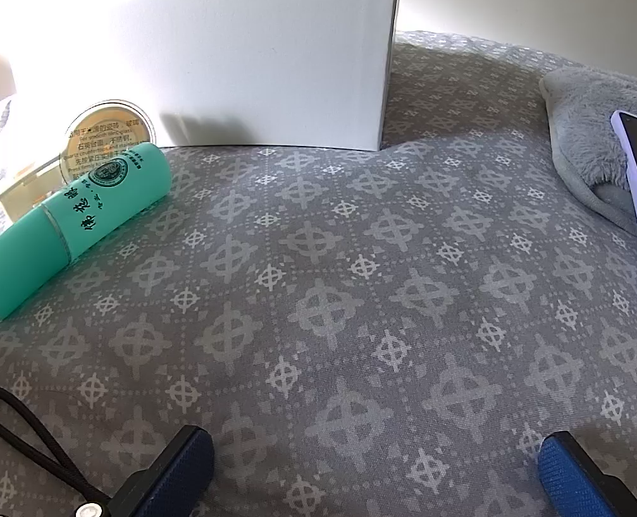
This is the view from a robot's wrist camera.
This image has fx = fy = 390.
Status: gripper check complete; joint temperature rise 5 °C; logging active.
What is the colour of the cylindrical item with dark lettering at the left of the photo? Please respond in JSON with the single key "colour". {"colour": "turquoise green"}
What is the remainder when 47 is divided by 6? The remainder when 47 is divided by 6 is 5.
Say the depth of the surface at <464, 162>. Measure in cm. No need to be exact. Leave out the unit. 22
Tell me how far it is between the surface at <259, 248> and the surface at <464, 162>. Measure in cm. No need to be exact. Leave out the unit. 14
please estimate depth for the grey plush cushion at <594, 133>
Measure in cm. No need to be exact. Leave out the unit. 19
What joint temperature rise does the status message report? The status message reports a joint temperature rise of 5 °C.
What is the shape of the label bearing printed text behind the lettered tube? Round, like a disc
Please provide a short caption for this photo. Assorted items on a grey patterned fabric
